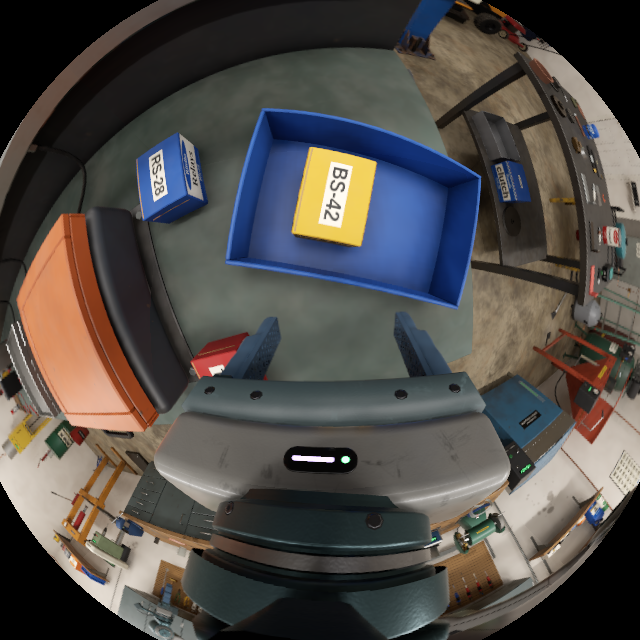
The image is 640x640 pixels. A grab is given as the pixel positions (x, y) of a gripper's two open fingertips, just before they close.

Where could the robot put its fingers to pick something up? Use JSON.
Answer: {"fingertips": [[348, 291], [360, 234]]}

